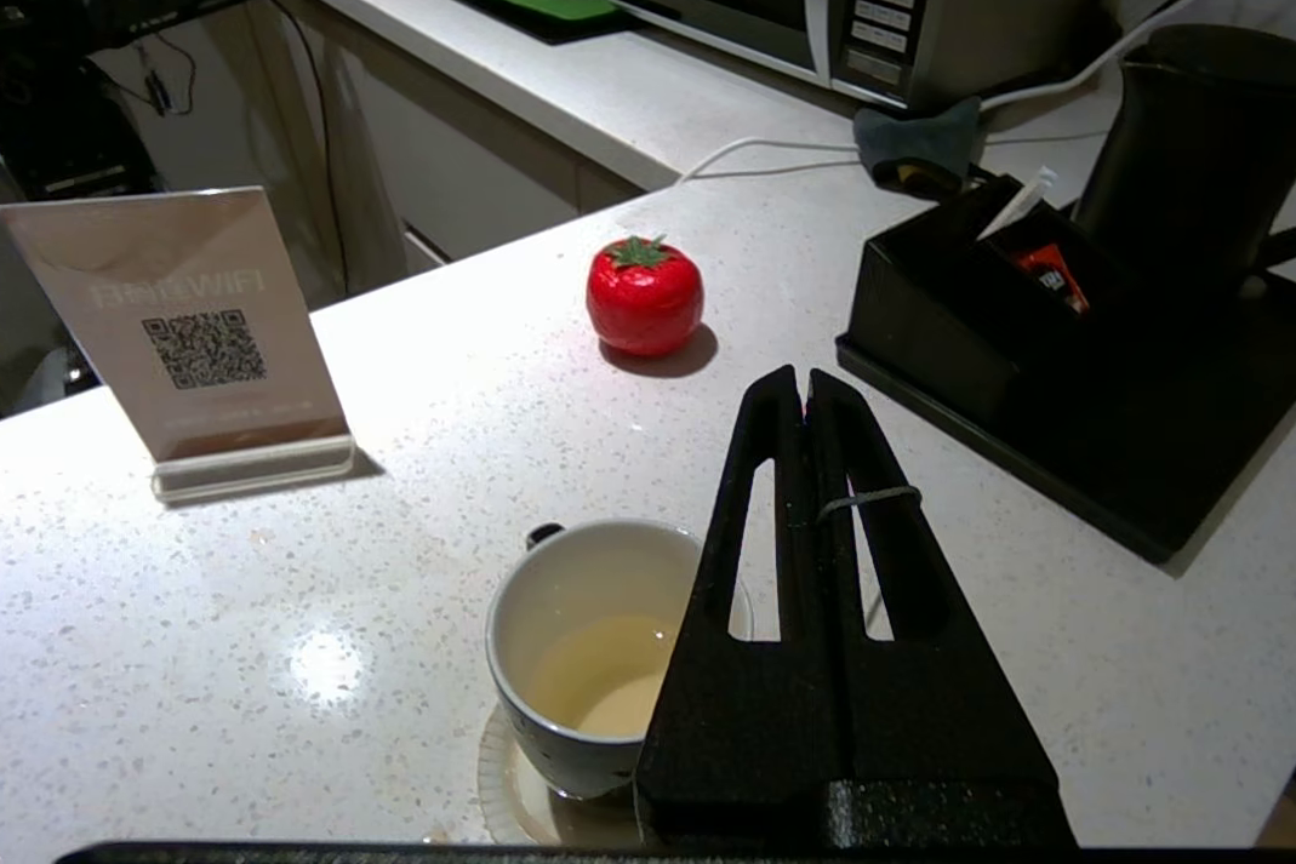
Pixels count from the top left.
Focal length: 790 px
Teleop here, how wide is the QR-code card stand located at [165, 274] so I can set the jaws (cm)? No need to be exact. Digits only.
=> 11
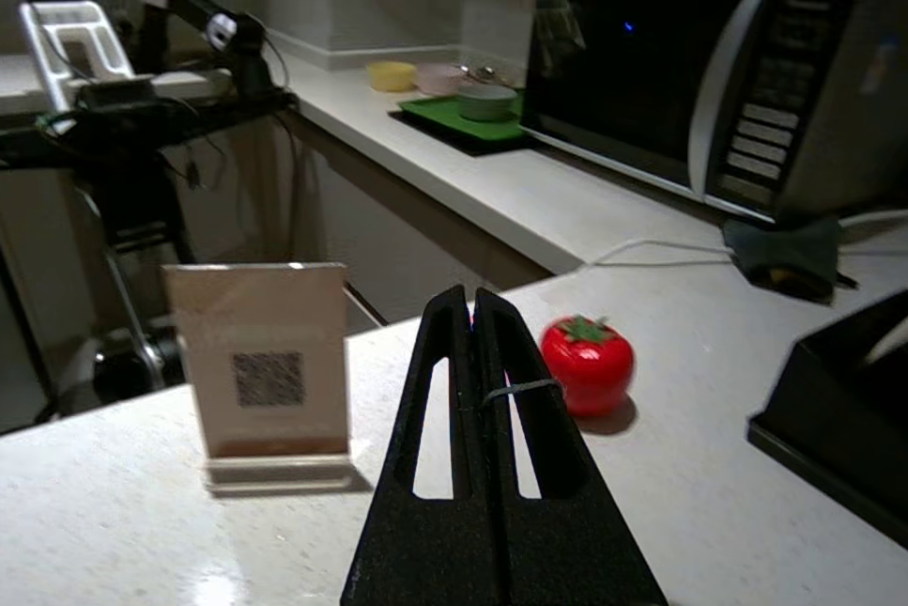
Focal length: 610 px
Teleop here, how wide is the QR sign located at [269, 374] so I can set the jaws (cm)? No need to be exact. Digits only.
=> 4
